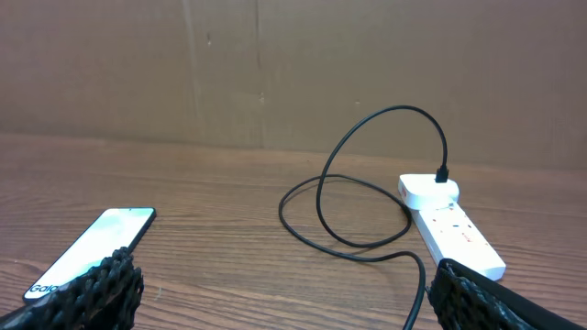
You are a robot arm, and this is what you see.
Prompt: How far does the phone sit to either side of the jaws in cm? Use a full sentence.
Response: The side-to-side move that centers the gripper on the phone is 22.8 cm left.

